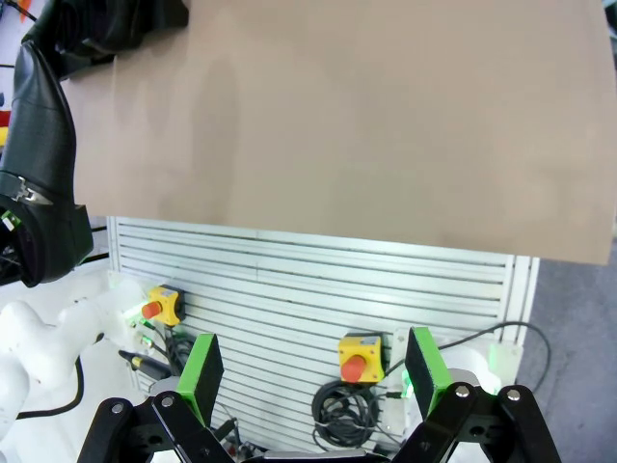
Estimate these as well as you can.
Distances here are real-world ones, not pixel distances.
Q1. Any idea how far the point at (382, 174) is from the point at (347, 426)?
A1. 523 mm

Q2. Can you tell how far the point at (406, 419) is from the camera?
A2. 609 mm

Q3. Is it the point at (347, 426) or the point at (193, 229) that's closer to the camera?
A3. the point at (347, 426)

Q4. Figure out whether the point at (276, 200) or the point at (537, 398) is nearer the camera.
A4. the point at (276, 200)

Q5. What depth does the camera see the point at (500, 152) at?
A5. 375 mm

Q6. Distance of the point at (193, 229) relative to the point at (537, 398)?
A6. 1499 mm

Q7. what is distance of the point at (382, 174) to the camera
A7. 442 mm

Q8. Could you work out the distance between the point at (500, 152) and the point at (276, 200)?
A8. 318 mm

